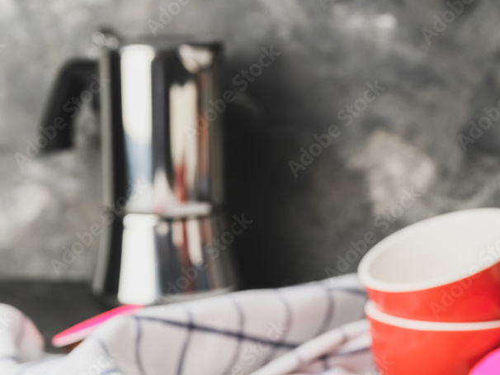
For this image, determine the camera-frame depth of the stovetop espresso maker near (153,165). Around 71.0 centimeters.
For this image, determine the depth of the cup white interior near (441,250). Around 61.0 centimeters.
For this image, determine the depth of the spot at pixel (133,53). Around 69.4 centimeters.
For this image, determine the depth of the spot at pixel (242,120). Around 79.7 centimeters.
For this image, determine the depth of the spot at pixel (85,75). Around 73.9 centimeters.
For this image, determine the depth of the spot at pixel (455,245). Around 60.8 centimeters.
